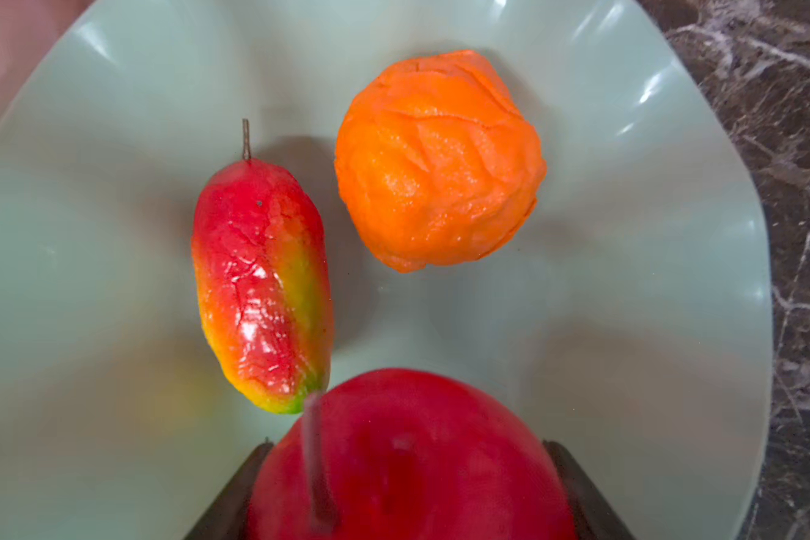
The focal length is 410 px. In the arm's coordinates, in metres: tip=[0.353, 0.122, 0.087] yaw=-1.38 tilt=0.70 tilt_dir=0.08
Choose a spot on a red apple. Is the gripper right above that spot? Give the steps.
Red apple: at (413, 460)
Going straight down, the gripper lands at: (406, 460)
Offset right in the image ≈ -0.002 m
Offset up in the image ≈ 0.007 m
Image right, in the arm's axes = (cos(yaw), sin(yaw)) = (cos(-1.38), sin(-1.38)) = (0.190, -0.982)
Image up, in the arm's axes = (-sin(yaw), cos(yaw)) = (0.982, 0.190)
Move = offset right × image right + offset up × image up = -0.002 × (0.190, -0.982) + 0.007 × (0.982, 0.190) = (0.006, 0.003) m
Target = tip + move = (0.353, 0.122) + (0.006, 0.003) = (0.359, 0.125) m
Length of the move = √(0.006² + 0.003²) = 0.007 m
Lined up (within 0.02 m)? 0.007 < 0.02, so yes
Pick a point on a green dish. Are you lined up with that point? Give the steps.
Green dish: at (76, 231)
Going straight down, the gripper lands at: (406, 460)
Offset right in the image ≈ -0.095 m
Offset up in the image ≈ 0.053 m
Image right, in the arm's axes = (cos(yaw), sin(yaw)) = (cos(-1.38), sin(-1.38)) = (0.190, -0.982)
Image up, in the arm's axes = (-sin(yaw), cos(yaw)) = (0.982, 0.190)
Move = offset right × image right + offset up × image up = -0.095 × (0.190, -0.982) + 0.053 × (0.982, 0.190) = (0.034, 0.103) m
Target = tip + move = (0.353, 0.122) + (0.034, 0.103) = (0.387, 0.225) m
Length of the move = √(0.034² + 0.103²) = 0.108 m
Lined up (within 0.02 m)? 0.108 ≥ 0.02, so no
